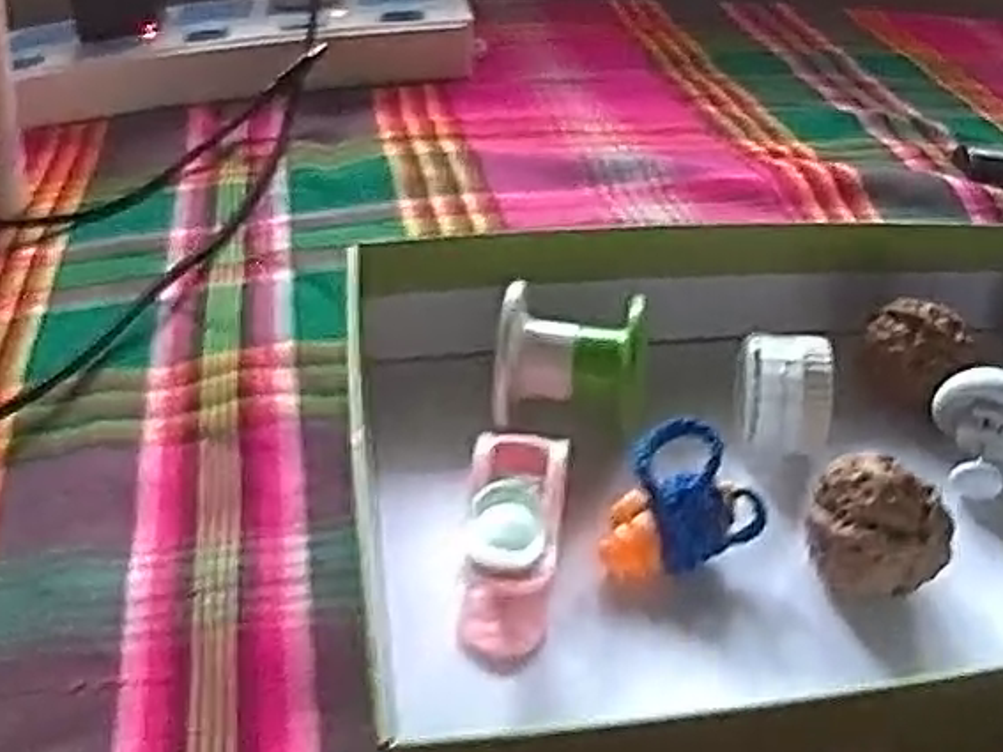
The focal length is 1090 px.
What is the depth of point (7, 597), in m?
0.21
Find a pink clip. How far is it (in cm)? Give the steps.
Pixel: (520, 475)
Opposite edges: (500, 661), (522, 434)
Size in the image = √((522 − 500)² + (661 − 434)²) = 228 px
Physical size ≈ 4.6 cm
Distance = focal length × physical size / size in the image = 1090 × 4.6 / 228 = 22.0 cm
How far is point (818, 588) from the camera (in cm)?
22.1
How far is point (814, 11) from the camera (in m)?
0.55
